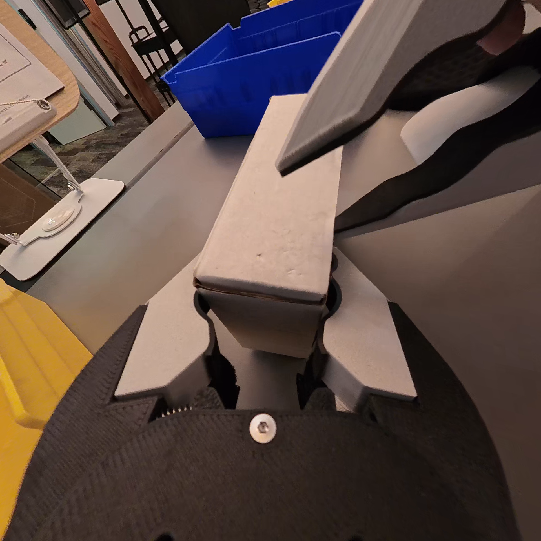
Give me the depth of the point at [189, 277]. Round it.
Maybe 10 centimeters.

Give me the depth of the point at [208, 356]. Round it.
Maybe 7 centimeters.

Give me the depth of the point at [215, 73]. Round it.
Maybe 31 centimeters.

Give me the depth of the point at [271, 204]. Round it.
Maybe 10 centimeters.

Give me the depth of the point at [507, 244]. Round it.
Maybe 17 centimeters.

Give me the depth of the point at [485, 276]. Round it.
Maybe 16 centimeters.

